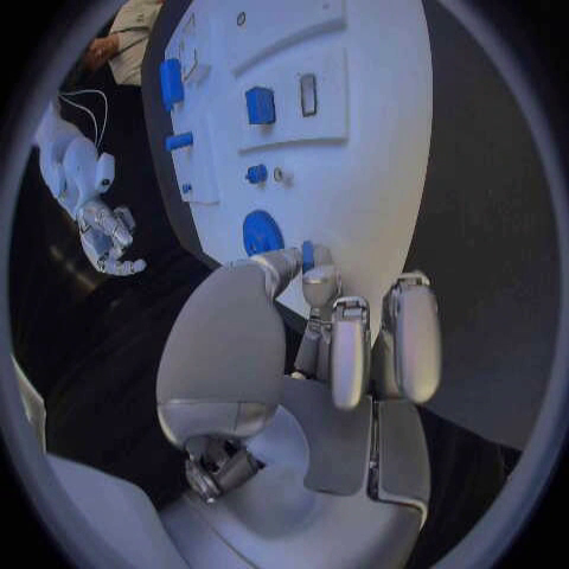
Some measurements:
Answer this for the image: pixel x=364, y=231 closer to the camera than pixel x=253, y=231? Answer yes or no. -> Yes
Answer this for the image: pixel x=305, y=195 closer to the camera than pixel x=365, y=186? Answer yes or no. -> No
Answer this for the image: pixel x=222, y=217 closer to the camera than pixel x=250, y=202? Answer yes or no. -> No
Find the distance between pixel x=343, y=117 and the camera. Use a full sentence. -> The camera sees pixel x=343, y=117 at a depth of 8.4 centimetres.
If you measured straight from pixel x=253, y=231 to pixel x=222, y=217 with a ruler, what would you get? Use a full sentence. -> From pixel x=253, y=231 to pixel x=222, y=217 it is 9.6 centimetres.
